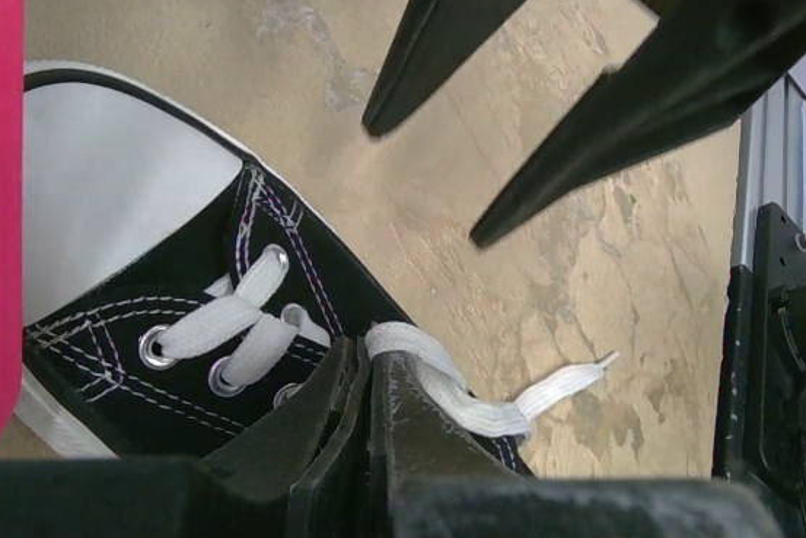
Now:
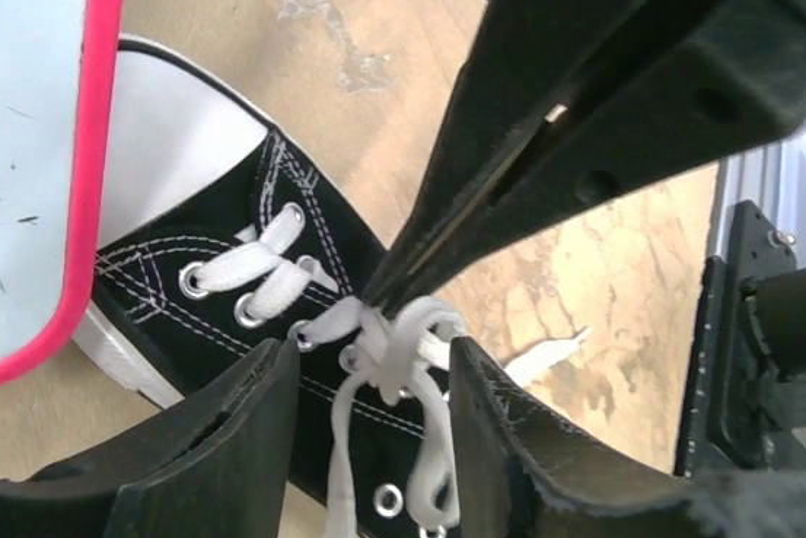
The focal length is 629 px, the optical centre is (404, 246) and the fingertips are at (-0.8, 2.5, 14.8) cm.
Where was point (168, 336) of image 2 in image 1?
[129, 414]
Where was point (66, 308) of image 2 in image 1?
out of view
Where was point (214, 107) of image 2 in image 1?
[179, 139]
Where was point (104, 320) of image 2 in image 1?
[51, 400]
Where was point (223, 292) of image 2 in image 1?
[193, 358]
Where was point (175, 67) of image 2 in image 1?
[130, 97]
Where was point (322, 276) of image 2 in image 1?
[311, 328]
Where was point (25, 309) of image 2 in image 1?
out of view
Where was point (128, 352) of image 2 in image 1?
[83, 435]
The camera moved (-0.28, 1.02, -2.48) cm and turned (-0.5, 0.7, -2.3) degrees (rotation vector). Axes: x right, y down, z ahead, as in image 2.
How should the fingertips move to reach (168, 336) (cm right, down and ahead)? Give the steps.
Match in image 1: (129, 414)
Lens distortion: small
Without the rotation = (129, 414) rotated by (0.5, -0.7, 2.3) degrees = (114, 398)
Shift in y = 398 - 336 = 62 px
Pixels from centre = 398 - 246 = 152 px
Depth = (focal length * move down - pixels from centre * move ahead) / shift = (629 * 1.02 - 152 * (-2.48)) / 62 = (641.58 - (-376.96)) / 62 = 1018.54 / 62 = 16.4 cm
Right of the camera = (x - centre x) * depth / focal length = (168 - 404) * 16.4 / 629 = -6.2 cm
Down from the camera = (y - centre y) * depth / focal length = (336 - 246) * 16.4 / 629 = 2.3 cm
From the fingertips = (right, down, depth) - fingertips = (-6.2, 2.3, 16.4) - (-0.8, 2.5, 14.8) = (-5.4, -0.2, 1.6) cm
Between the fingers? no
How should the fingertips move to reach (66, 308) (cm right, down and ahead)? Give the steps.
Match in image 1: out of view, so can't triangulate
Depth ~ 13.2 cm
Right of the camera = (x - centre x) * depth / focal length = (66 - 404) * 13.2 / 629 = -7.1 cm
Down from the camera = (y - centre y) * depth / focal length = (308 - 246) * 13.2 / 629 = 1.3 cm
From the fingertips = (right, down, depth) - fingertips = (-7.1, 1.3, 13.2) - (-0.8, 2.5, 14.8) = (-6.3, -1.2, -1.6) cm
Between the fingers? no
